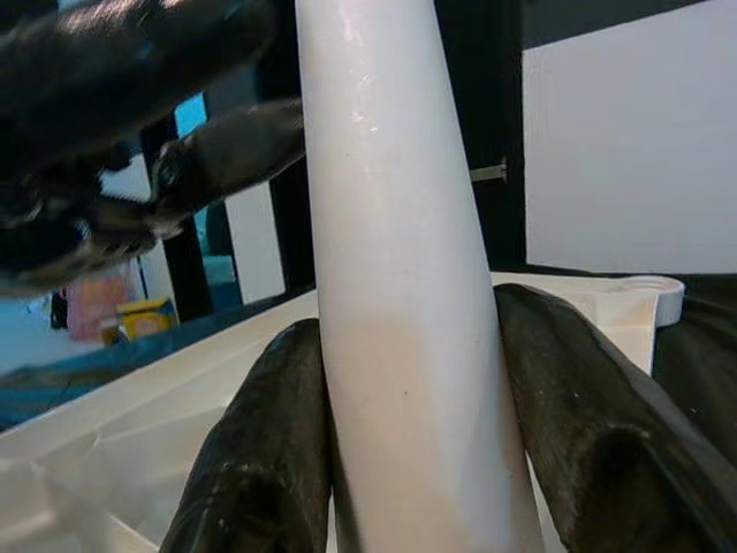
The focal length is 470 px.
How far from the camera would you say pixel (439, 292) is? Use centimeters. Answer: 7.3 centimeters
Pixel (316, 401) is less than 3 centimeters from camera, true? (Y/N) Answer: N
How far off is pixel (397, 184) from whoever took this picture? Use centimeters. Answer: 7.7 centimeters
